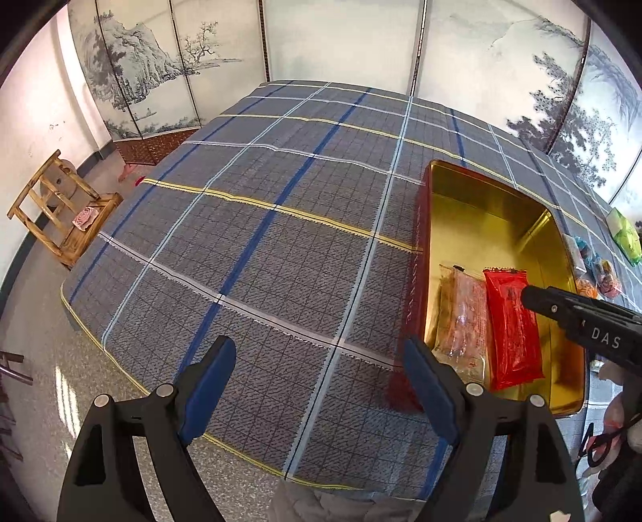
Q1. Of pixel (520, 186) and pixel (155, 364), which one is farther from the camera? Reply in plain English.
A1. I'd go with pixel (520, 186).

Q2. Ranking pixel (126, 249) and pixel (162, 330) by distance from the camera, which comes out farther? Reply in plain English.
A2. Pixel (126, 249) is further away.

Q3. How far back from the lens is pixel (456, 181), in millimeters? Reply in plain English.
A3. 232 millimetres.

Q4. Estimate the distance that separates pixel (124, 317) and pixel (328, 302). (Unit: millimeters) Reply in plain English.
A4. approx 198 millimetres

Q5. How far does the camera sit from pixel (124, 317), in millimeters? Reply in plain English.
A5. About 183 millimetres.

